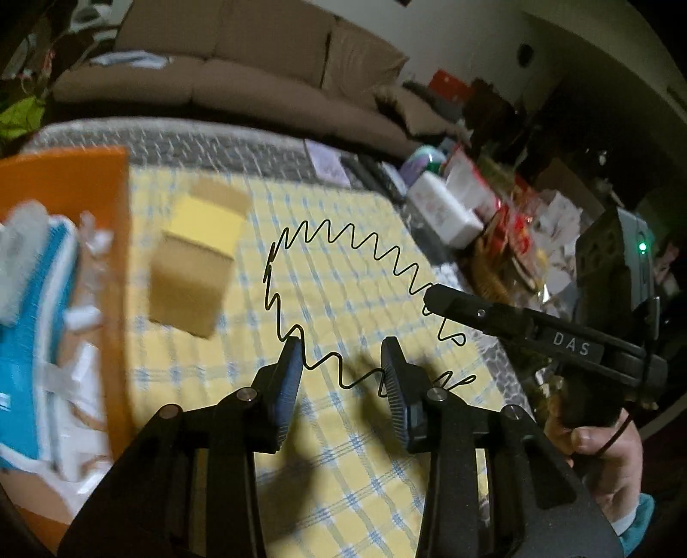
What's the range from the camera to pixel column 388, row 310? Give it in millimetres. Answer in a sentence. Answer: The depth of pixel column 388, row 310 is 329 millimetres.
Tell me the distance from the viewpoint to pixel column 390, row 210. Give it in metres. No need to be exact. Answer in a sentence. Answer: The estimated depth of pixel column 390, row 210 from the camera is 0.50 metres.
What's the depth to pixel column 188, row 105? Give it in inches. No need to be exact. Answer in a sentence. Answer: Pixel column 188, row 105 is at a depth of 26 inches.
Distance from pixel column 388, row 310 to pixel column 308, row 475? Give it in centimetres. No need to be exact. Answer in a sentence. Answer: The distance from pixel column 308, row 475 to pixel column 388, row 310 is 22 centimetres.
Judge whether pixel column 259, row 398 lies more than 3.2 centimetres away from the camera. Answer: Yep.
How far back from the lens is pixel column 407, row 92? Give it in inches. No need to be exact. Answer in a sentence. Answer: Measured from the camera, pixel column 407, row 92 is 48 inches away.
